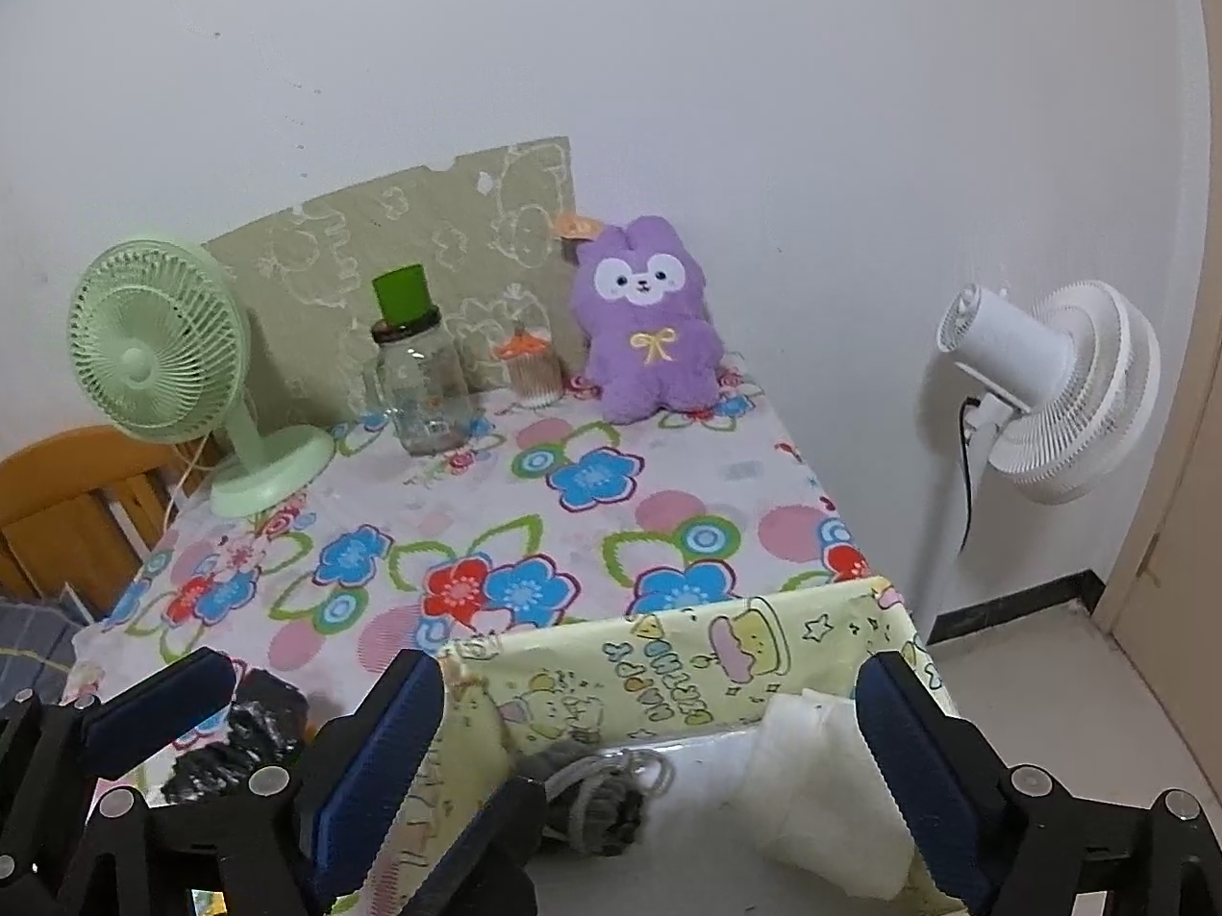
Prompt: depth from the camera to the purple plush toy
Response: 21.7 inches

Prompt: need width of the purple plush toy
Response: 4.8 inches

